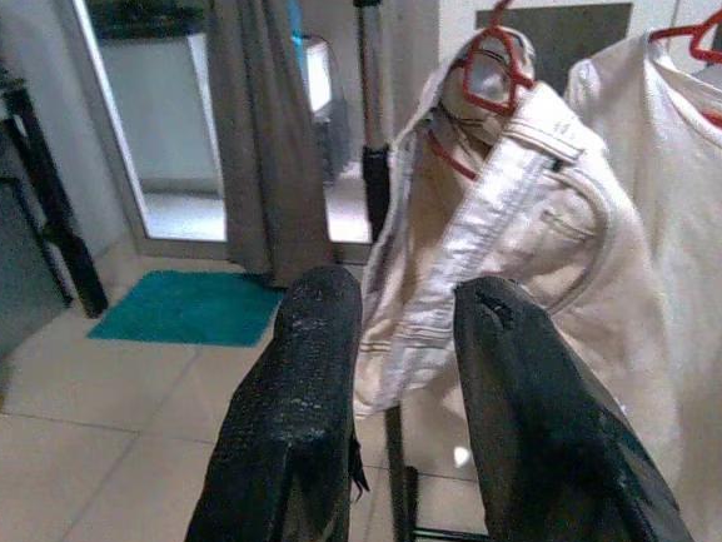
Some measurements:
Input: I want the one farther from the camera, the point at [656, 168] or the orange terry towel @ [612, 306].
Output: Not in frame.
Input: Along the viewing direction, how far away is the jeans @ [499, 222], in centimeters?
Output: 34.8
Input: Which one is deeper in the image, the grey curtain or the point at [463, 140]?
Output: grey curtain
